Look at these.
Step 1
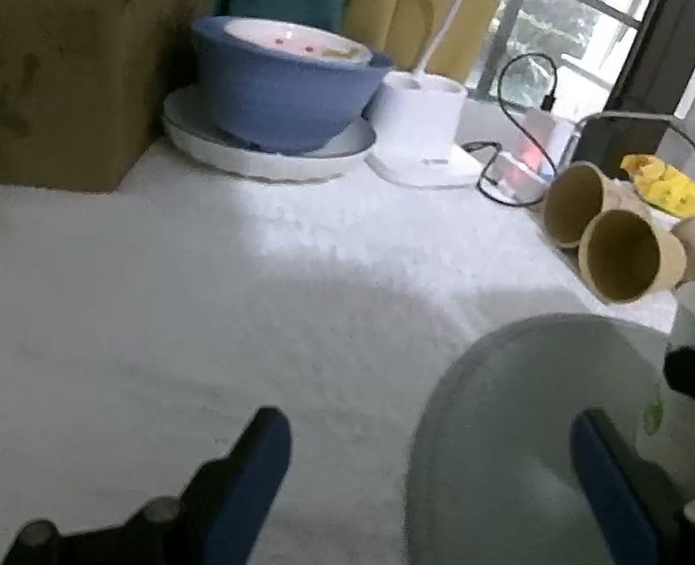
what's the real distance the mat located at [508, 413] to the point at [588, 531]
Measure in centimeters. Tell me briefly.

Best guess: 6.7 cm.

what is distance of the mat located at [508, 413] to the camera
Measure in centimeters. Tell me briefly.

Maybe 20.1 cm.

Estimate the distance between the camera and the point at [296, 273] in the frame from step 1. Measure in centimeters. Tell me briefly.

Depth: 25.3 cm.

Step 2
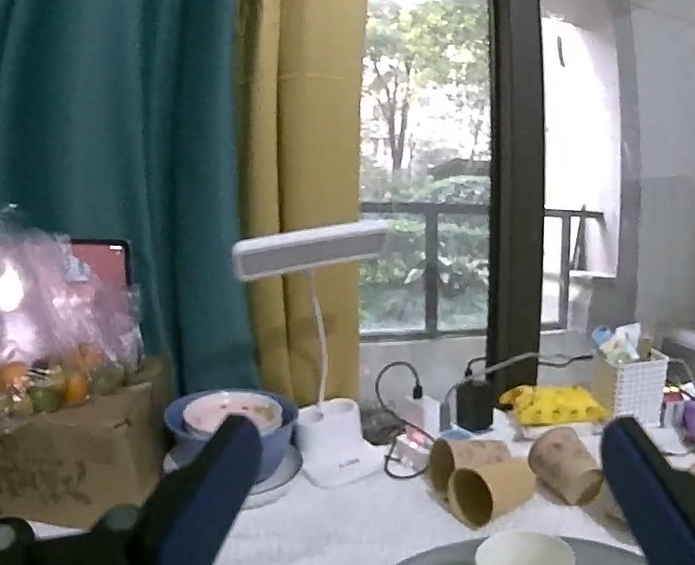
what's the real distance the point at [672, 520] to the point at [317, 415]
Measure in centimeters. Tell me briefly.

Somewhere around 56.8 cm.

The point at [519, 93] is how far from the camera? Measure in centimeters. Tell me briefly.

Somewhere near 68.0 cm.

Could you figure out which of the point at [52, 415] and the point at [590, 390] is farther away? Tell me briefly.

the point at [590, 390]

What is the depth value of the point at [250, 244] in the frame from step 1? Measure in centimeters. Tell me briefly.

Roughly 26.5 cm from the viewpoint.

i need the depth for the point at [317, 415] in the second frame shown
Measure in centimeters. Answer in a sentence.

I'd say 60.8 cm.

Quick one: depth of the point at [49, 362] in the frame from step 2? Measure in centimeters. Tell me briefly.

Depth: 42.4 cm.

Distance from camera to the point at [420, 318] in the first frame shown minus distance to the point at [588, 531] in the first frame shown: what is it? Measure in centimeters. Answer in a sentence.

The point at [420, 318] in the first frame shown is farther by 9.5 cm.

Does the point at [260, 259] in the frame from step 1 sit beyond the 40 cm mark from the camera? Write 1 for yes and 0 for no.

0

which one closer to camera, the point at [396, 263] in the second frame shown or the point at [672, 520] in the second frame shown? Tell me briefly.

Closer: the point at [672, 520] in the second frame shown

